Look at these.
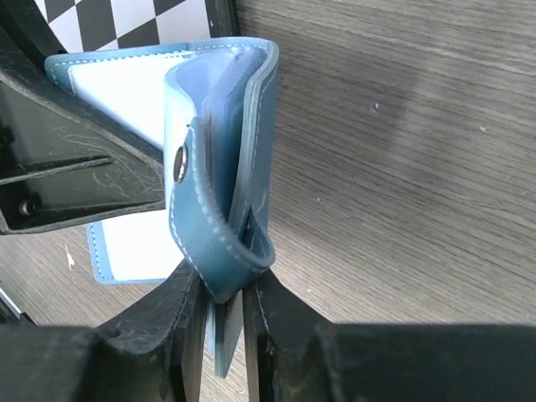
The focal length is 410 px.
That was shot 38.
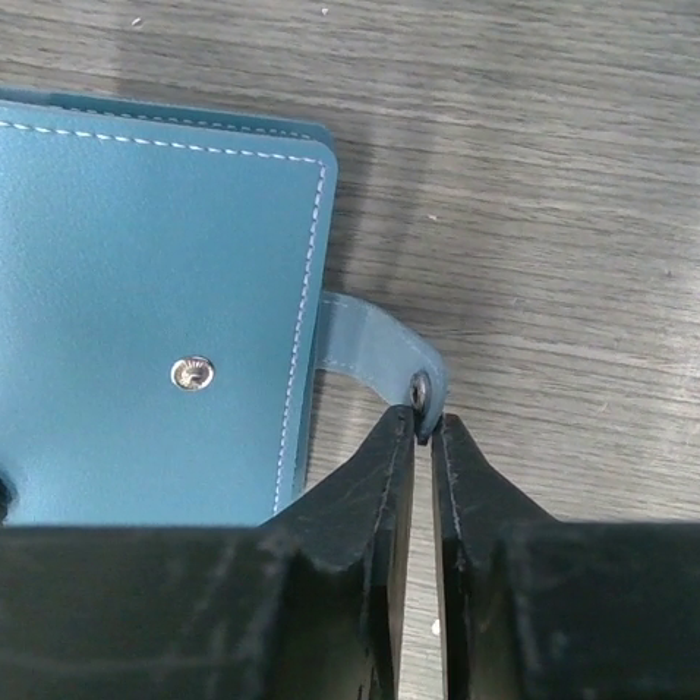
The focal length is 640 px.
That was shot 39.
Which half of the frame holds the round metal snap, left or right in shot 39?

left

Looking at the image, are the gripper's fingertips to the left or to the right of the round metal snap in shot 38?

right

